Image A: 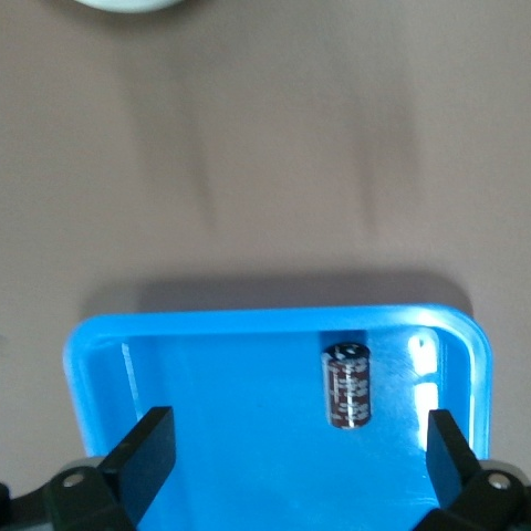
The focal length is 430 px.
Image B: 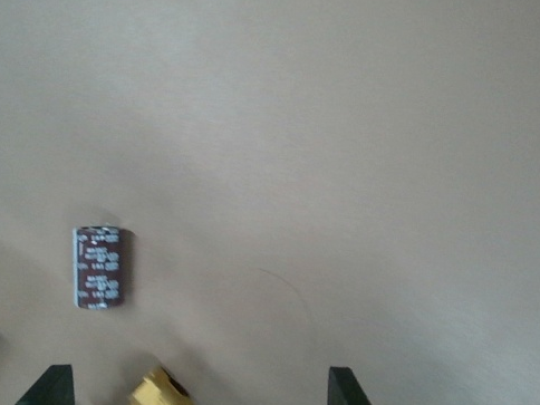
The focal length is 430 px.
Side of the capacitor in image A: right.
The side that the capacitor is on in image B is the left.
